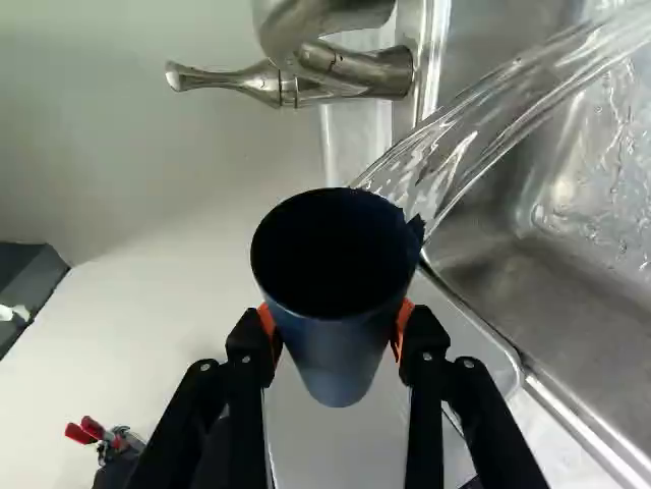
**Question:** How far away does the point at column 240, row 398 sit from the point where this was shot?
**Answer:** 10.4cm or so.

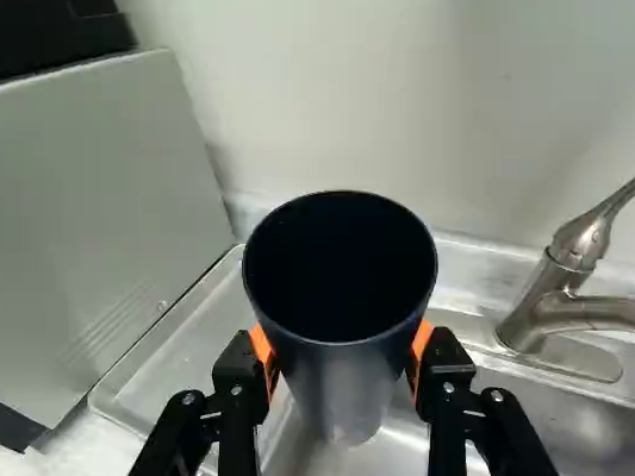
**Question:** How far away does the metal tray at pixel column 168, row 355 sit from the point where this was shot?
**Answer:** 39.5cm or so.

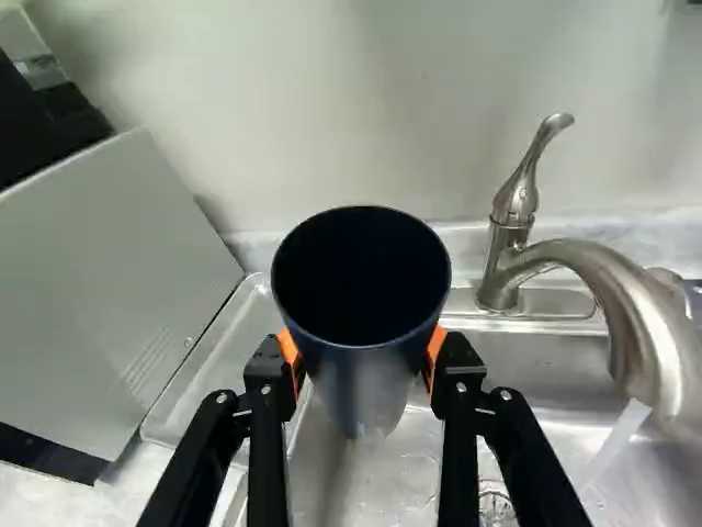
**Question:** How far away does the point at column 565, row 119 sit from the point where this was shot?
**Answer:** 21.6cm or so.

